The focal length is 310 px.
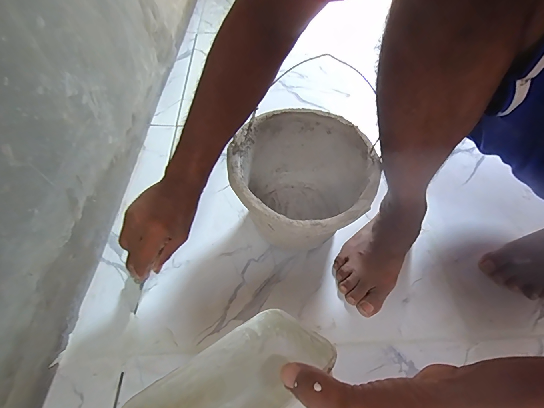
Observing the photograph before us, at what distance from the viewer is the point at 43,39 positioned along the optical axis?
0.37 meters

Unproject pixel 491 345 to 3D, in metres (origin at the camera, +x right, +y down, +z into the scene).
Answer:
(0.319, 0.205, 0.447)

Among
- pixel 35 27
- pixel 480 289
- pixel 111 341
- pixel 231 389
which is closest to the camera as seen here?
pixel 231 389

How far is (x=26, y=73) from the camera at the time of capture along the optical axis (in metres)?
0.35

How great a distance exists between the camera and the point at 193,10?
1165 mm

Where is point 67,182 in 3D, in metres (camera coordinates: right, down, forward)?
(-0.281, -0.030, 0.423)

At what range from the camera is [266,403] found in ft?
0.90

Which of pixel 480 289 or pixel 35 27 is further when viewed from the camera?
pixel 480 289

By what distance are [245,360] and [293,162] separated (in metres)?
0.39

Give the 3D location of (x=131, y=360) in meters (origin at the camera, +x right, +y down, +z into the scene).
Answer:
(-0.194, 0.215, 0.424)

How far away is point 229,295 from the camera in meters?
0.49

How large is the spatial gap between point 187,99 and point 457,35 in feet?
2.32

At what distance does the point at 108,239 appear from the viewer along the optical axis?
20.81 inches

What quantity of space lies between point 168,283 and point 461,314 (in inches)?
18.34

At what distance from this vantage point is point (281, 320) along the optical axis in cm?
30.6

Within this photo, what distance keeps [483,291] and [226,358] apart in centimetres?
44.2

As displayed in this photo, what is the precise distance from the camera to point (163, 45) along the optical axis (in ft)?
2.71

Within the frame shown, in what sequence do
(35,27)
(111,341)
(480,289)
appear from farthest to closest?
(480,289)
(111,341)
(35,27)

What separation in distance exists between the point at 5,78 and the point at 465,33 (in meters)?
0.43

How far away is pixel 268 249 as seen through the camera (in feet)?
1.76

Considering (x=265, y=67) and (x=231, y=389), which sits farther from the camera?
(x=265, y=67)

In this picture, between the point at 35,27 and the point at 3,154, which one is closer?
the point at 3,154

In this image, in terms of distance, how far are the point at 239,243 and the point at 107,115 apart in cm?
31.5
